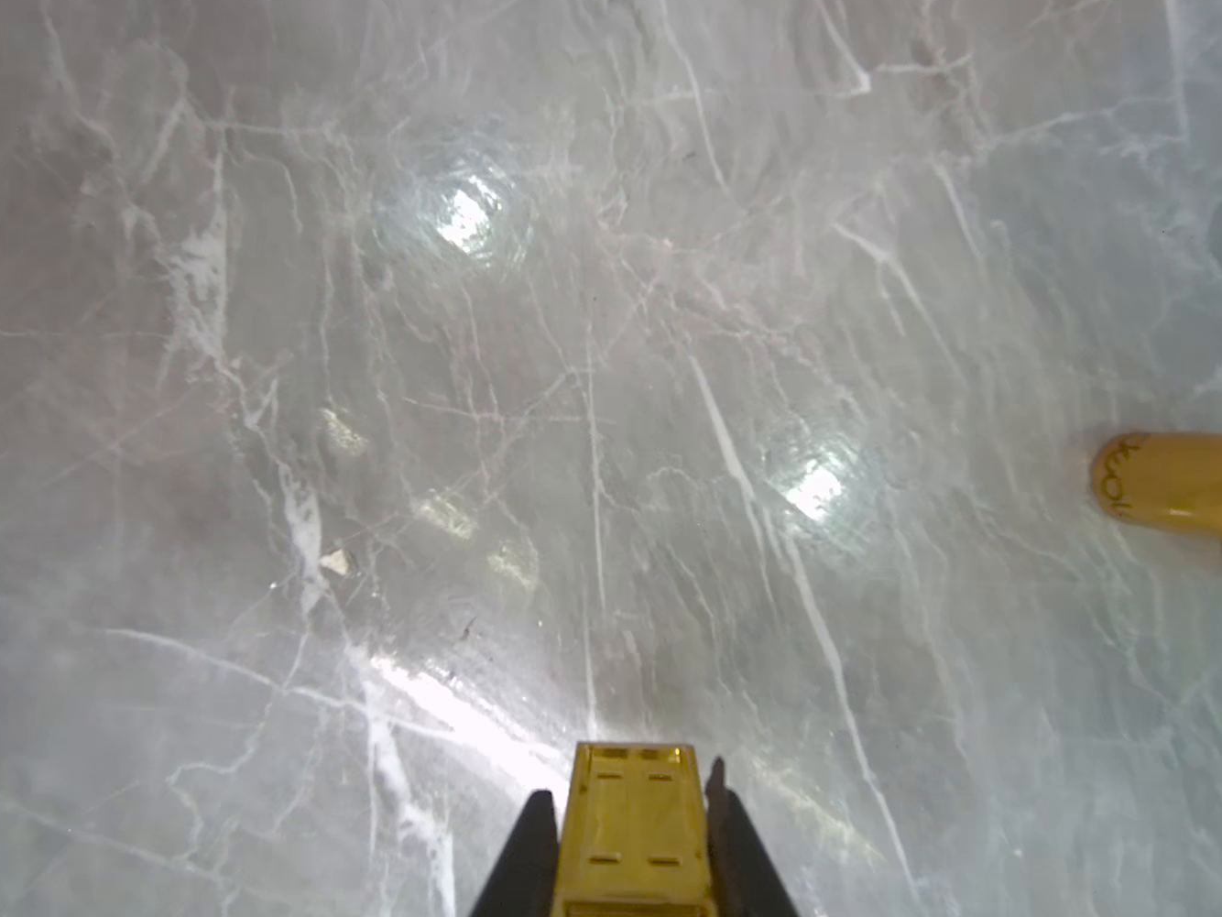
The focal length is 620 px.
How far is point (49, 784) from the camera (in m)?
0.146
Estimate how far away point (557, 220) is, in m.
0.137
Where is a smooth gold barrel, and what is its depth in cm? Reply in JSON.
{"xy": [1217, 486], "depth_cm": 11.0}
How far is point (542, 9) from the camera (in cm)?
13.5
